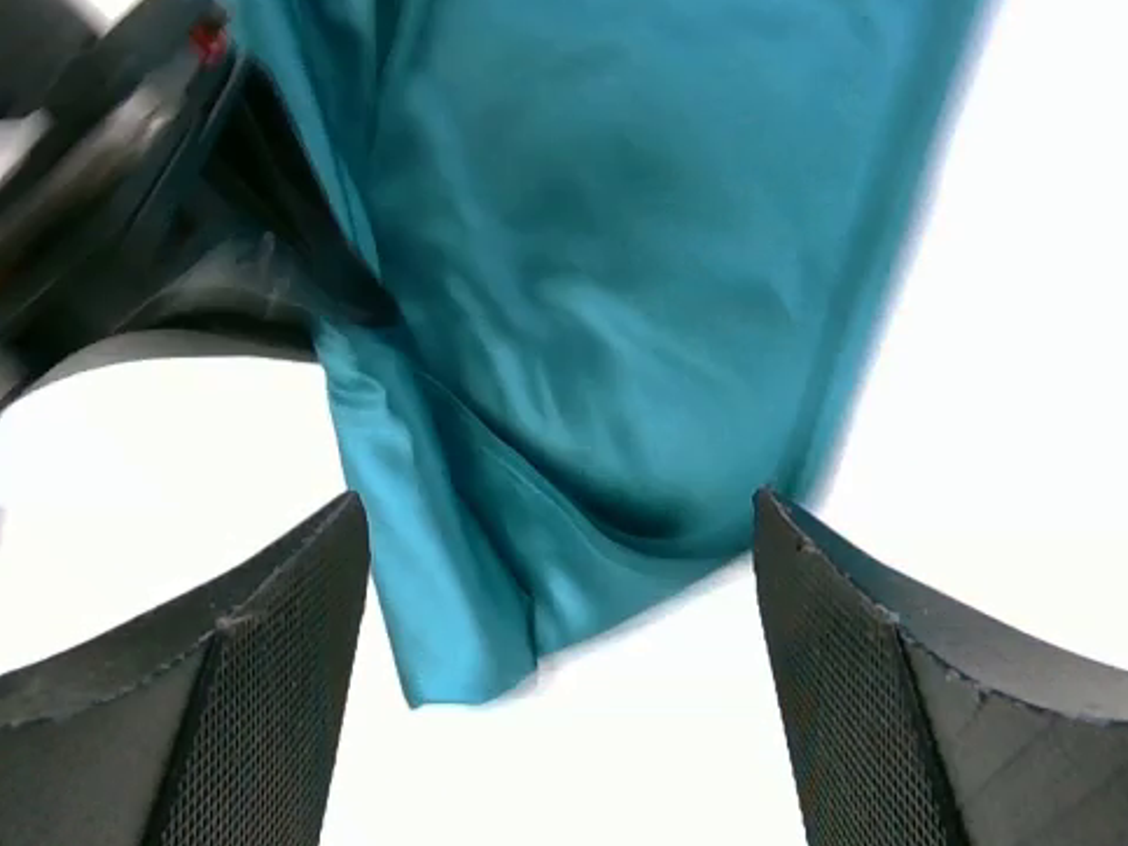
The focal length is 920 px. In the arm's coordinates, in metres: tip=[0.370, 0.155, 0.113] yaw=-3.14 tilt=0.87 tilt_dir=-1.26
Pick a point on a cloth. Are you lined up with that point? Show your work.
Cloth: pixel (615, 80)
Going straight down, the gripper lands at: (690, 450)
Gap right in the picture ≈ -0.020 m
Gap up in the picture ≈ 0.099 m
Picture right, in the arm's axes = (cos(yaw), sin(yaw)) = (cos(-3.14), sin(-3.14)) = (-1.000, -0.002)
Picture up, in the arm's axes = (-sin(yaw), cos(yaw)) = (0.002, -1.000)
Move = gap right × picture right + gap up × picture up = -0.020 × (-1.000, -0.002) + 0.099 × (0.002, -1.000) = (0.020, -0.099) m
Target = tip + move = (0.370, 0.155) + (0.020, -0.099) = (0.390, 0.056) m
Length of the move = √(0.020² + (-0.099)²) = 0.101 m
Lined up (within 0.02 m)? 0.101 ≥ 0.02, so no
